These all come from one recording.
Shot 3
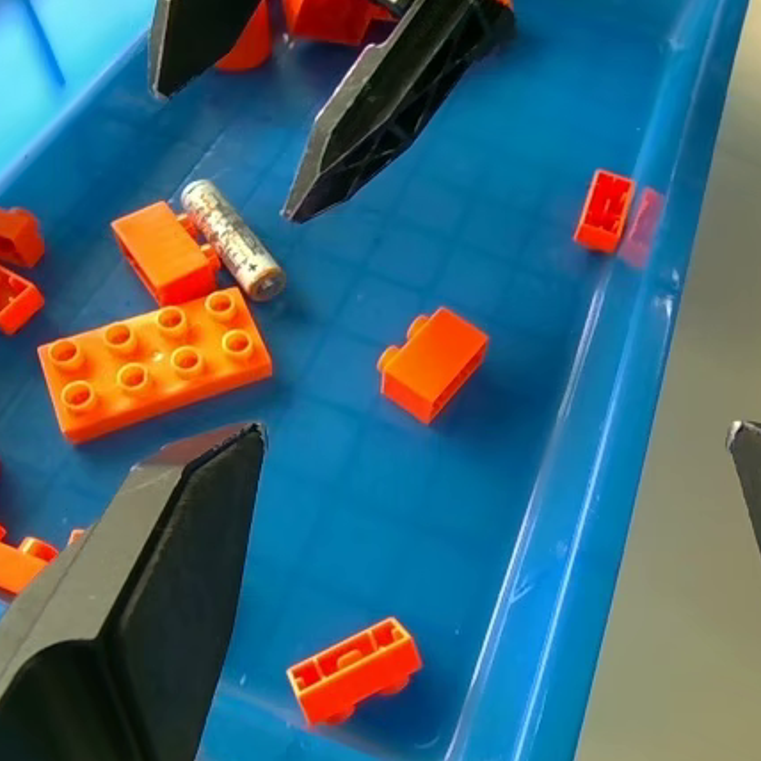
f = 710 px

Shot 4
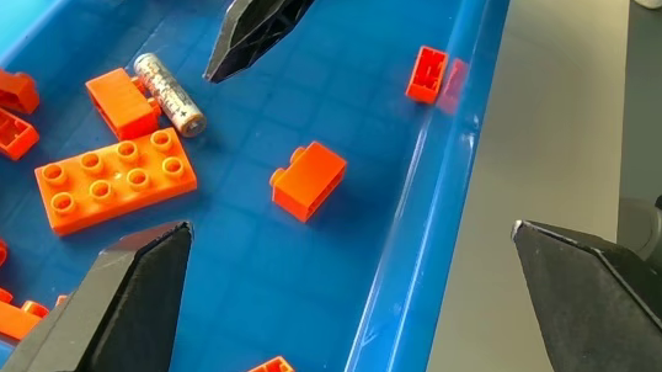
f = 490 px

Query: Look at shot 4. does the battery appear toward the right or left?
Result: left
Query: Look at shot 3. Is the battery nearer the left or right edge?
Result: left
